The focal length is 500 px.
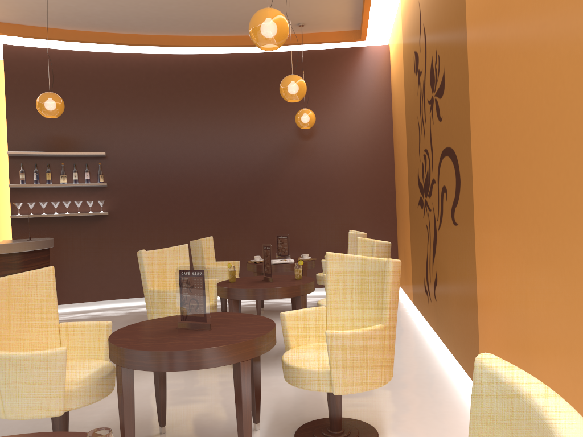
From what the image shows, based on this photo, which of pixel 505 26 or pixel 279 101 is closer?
pixel 505 26

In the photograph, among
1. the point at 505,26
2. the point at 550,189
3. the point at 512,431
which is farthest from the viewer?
the point at 505,26

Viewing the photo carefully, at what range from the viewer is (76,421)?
323cm

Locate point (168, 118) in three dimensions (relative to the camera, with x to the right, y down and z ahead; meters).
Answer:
(-1.89, -1.53, 7.74)

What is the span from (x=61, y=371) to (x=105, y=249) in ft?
17.6

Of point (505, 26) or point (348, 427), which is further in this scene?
point (348, 427)

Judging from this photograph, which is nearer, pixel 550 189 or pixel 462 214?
pixel 550 189

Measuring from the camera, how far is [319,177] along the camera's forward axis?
7.84 meters

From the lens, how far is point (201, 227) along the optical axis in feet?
25.6

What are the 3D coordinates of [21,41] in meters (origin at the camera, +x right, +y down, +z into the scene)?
(-3.83, -2.51, 7.17)

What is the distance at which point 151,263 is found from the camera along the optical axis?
186 inches

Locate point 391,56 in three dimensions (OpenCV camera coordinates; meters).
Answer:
(1.49, -2.40, 7.47)

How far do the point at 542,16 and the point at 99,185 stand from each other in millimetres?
6516

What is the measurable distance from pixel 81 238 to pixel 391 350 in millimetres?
5954

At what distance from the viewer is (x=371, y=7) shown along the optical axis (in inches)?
255

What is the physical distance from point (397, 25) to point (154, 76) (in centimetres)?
365

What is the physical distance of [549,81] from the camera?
195 cm

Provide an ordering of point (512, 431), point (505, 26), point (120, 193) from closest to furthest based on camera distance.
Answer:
point (512, 431) < point (505, 26) < point (120, 193)

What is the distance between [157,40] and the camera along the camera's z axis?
24.5ft

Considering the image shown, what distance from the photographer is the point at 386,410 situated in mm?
3200

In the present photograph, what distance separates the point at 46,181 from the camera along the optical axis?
7104 millimetres

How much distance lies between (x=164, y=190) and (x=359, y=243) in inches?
154

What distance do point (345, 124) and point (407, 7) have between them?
2395 millimetres
